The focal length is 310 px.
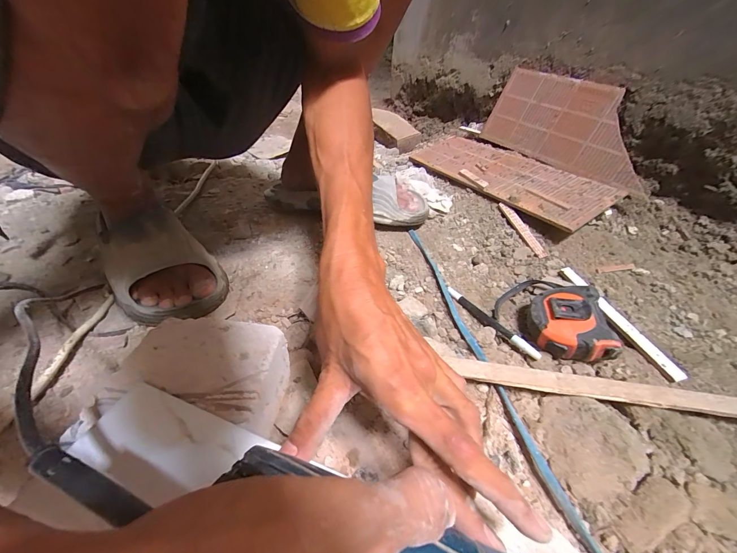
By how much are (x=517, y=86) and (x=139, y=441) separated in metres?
0.890

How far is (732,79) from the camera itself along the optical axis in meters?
0.455

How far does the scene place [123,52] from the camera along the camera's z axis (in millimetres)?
134

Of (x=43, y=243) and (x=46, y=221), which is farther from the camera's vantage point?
(x=46, y=221)

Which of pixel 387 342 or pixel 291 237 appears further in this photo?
pixel 291 237

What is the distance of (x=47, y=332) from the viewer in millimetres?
368

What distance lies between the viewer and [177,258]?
0.420 metres

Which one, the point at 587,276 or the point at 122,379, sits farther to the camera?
the point at 587,276

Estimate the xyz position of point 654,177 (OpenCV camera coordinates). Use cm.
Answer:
(53.1, -18.3, 58.2)

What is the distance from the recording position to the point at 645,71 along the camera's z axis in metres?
0.544

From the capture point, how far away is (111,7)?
0.400 ft

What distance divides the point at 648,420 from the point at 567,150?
1.725 feet

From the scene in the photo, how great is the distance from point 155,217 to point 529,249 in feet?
1.839

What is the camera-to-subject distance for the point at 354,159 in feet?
0.986

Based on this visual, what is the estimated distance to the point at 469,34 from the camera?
0.805 m

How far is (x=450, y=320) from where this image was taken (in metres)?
0.434

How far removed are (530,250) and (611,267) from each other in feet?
0.370

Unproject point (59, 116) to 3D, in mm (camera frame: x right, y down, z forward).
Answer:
(-168, -87, 171)

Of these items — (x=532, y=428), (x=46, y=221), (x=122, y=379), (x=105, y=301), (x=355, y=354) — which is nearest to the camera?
(x=355, y=354)

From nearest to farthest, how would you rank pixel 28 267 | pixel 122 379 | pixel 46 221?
pixel 122 379 → pixel 28 267 → pixel 46 221

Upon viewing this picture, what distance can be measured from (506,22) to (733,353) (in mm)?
764

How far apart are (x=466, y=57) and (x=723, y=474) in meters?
0.938

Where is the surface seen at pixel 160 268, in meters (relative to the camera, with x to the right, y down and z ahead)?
(-0.270, -0.011, 0.408)
